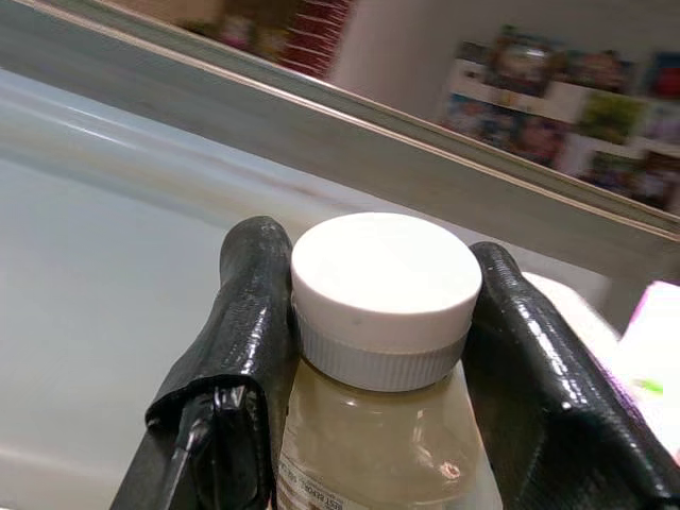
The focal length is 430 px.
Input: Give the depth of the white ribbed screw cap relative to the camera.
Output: approx. 0.070 m
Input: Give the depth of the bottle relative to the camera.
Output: approx. 0.078 m
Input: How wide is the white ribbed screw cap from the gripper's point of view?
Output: approx. 0.031 m
